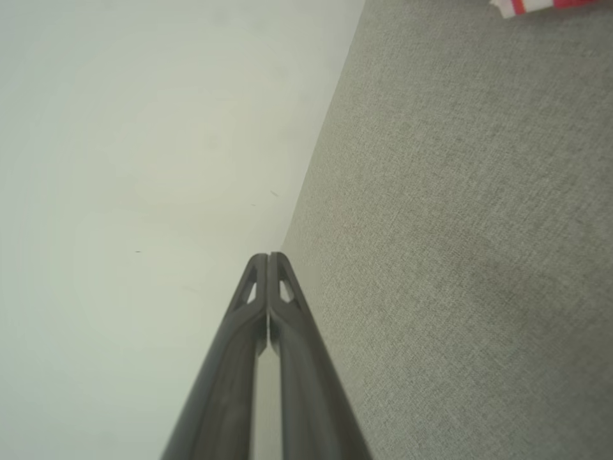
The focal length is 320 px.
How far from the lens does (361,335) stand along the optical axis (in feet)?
0.798

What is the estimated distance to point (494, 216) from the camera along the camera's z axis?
0.165 metres

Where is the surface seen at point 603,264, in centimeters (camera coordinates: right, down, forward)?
(11.0, 1.3, 12.1)

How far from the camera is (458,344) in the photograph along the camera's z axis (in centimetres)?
16.7

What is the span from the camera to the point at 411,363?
19.1 centimetres

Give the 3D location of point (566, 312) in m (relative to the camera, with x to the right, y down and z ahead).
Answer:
(0.103, 0.033, 0.129)

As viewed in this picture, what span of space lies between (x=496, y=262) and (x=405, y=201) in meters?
0.081

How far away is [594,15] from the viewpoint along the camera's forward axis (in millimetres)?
141

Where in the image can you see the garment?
(535,6)

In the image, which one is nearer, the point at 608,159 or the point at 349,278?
the point at 608,159

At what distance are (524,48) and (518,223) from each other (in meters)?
0.090

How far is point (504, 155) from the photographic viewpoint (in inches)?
6.57

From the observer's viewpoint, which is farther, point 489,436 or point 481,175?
point 481,175

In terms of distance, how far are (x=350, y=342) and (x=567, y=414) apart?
15.1cm

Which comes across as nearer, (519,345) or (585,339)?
(585,339)

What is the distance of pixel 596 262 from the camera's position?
123 mm

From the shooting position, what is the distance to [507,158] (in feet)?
0.543
